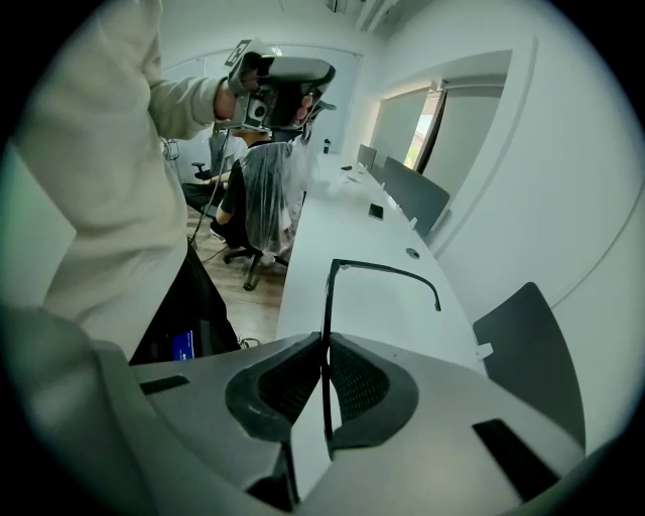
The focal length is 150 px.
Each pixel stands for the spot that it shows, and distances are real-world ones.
Between the spot at pixel (465, 222) and the spot at pixel (357, 132), what's the distance?
Around 236.9 centimetres.

Tell me: the spot at pixel (225, 263) or the spot at pixel (463, 209), which is nearer the camera?
The spot at pixel (463, 209).

In terms of depth, which comes first from the camera: the spot at pixel (357, 132) or the spot at pixel (454, 319)?
The spot at pixel (454, 319).

